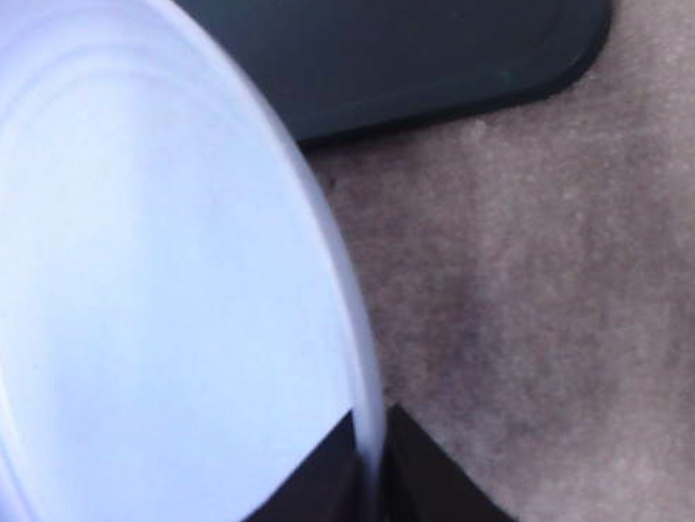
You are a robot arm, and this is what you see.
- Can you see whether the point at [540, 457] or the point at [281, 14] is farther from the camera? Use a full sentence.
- Of the pair the point at [540, 457] and the point at [281, 14], the one farther out is the point at [281, 14].
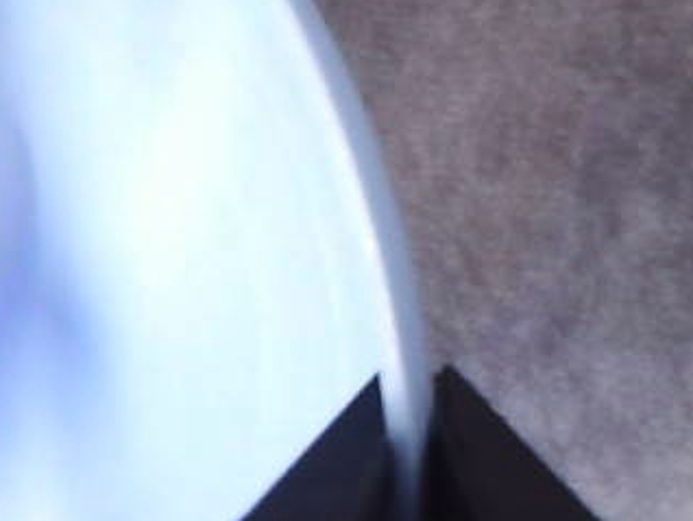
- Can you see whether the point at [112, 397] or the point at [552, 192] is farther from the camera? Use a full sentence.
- Of the pair the point at [112, 397] and the point at [552, 192], the one farther out is the point at [552, 192].
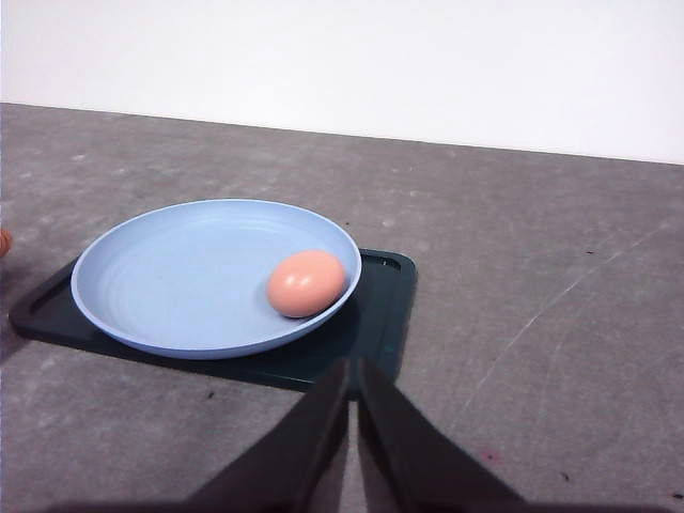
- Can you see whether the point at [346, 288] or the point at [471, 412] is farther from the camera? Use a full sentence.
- Of the pair the point at [346, 288] and the point at [471, 412], the one farther out is the point at [346, 288].
